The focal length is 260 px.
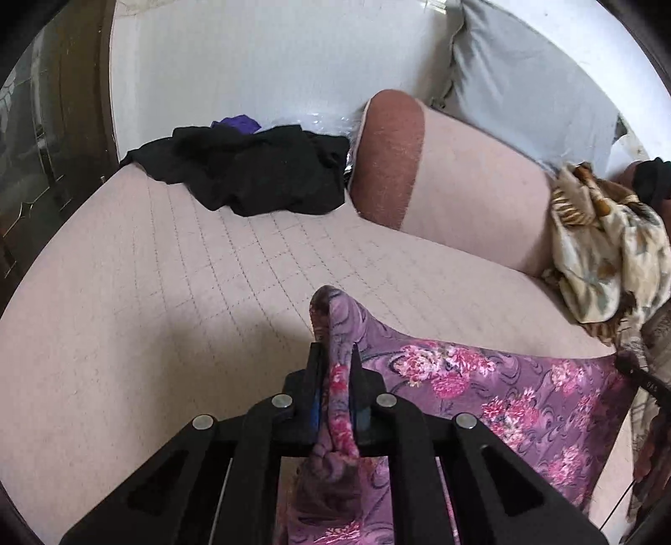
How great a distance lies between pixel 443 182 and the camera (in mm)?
396

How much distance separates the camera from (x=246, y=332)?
0.25m

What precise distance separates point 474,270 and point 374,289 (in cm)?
22.8

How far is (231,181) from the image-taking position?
13.03 inches

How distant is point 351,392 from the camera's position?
0.273 feet

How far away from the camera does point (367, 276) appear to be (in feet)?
1.13

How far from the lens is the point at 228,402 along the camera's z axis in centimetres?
19.8

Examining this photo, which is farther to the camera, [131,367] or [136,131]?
[136,131]

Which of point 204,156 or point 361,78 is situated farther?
point 361,78

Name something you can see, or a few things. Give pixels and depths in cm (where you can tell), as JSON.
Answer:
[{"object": "rolled pink bolster", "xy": [440, 176], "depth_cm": 39.2}, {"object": "grey pillow", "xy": [524, 71]}]

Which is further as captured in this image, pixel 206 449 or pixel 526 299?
pixel 526 299

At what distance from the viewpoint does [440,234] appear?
0.45 metres

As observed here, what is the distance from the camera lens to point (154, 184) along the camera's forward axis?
0.37m

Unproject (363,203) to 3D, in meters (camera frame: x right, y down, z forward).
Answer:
(0.054, -0.139, 0.447)

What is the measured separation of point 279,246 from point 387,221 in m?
0.21

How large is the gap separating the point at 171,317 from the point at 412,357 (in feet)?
0.77

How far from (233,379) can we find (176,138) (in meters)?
0.45

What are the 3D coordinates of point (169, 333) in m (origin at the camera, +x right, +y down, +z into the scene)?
(-0.167, 0.054, 0.223)
